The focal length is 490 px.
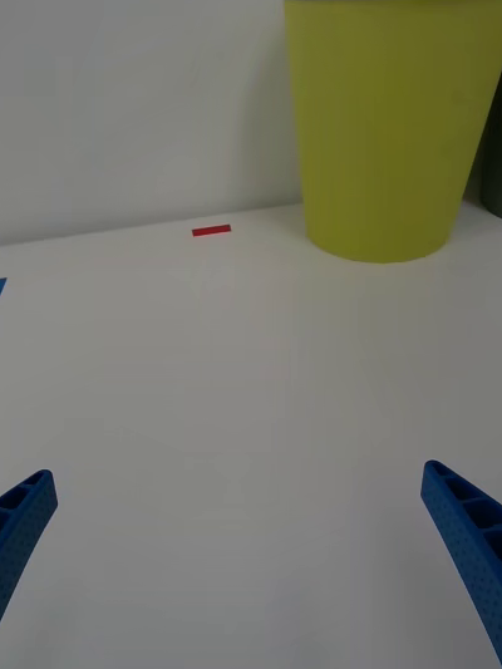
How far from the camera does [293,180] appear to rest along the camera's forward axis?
61.3cm

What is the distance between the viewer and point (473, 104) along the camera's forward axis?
0.414m

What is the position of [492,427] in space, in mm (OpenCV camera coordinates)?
(161, 62, 329)

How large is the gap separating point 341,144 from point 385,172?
4.6 cm

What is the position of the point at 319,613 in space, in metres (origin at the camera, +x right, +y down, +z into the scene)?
(0.035, 0.142, 0.248)

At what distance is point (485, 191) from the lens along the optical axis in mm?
573

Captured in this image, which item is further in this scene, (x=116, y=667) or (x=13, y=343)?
(x=13, y=343)

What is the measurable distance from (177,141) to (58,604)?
1.567 ft

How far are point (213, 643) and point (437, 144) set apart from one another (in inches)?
16.03

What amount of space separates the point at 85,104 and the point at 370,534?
504mm

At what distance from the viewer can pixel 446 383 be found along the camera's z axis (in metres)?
0.364

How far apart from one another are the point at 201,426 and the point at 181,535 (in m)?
0.083

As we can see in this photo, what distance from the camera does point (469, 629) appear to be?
0.778 ft

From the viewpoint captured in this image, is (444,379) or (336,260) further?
(336,260)

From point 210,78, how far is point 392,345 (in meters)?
0.352

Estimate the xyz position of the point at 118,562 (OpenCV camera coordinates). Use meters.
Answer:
(-0.075, 0.130, 0.276)

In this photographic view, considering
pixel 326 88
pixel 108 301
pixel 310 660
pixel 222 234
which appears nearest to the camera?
pixel 310 660

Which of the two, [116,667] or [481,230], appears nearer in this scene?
[116,667]

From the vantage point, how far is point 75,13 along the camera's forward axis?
480mm

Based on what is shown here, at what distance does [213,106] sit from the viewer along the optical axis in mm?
549

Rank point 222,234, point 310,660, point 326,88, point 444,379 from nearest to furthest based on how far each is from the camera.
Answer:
point 310,660 < point 444,379 < point 326,88 < point 222,234

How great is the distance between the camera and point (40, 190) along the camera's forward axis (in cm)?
57.5

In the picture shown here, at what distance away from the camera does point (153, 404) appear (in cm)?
37.1
